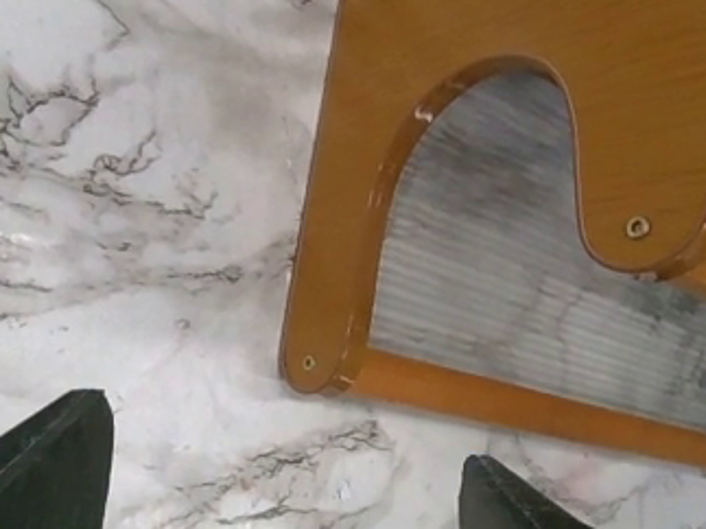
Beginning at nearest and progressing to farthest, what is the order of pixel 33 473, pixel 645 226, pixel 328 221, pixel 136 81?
pixel 33 473, pixel 645 226, pixel 136 81, pixel 328 221

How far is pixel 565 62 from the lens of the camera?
0.264m

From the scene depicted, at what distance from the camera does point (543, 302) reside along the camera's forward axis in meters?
0.445

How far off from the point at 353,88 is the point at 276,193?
0.051 m

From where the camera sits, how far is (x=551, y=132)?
455 millimetres

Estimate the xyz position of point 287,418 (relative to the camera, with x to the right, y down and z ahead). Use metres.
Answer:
(-0.027, 0.062, 0.342)

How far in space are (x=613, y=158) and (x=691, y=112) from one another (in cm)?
2.3

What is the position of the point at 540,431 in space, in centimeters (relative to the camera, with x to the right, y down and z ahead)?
(8.8, 7.9, 40.2)

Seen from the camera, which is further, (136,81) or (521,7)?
(136,81)

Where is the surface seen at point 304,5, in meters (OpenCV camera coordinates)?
(-0.020, -0.103, 0.359)

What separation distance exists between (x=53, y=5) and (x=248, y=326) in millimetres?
132

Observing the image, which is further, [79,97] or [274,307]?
[274,307]

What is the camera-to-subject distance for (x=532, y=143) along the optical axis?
1.458ft

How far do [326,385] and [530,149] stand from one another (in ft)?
0.620

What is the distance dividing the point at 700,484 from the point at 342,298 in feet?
1.104

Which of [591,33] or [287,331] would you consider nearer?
[591,33]

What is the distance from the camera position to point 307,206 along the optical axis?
1.147 ft

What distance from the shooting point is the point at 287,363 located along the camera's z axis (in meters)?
0.335

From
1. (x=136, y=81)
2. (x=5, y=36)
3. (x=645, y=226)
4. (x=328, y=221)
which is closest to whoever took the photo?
(x=645, y=226)

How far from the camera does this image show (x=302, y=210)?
0.352m

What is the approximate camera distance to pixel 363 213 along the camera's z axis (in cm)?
32.1

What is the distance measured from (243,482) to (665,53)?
209 mm

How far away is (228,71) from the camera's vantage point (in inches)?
13.16
